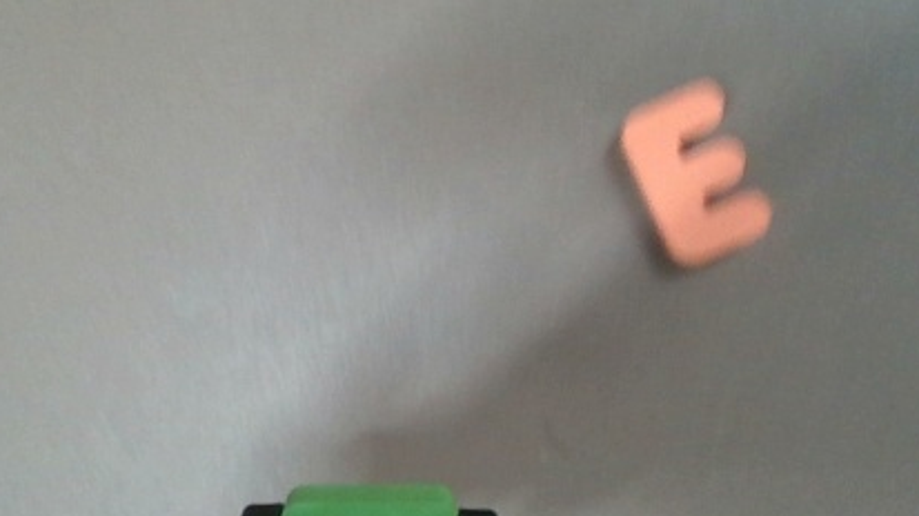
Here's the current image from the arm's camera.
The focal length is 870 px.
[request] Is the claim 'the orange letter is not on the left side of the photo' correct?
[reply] yes
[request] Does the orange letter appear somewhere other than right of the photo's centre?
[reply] no
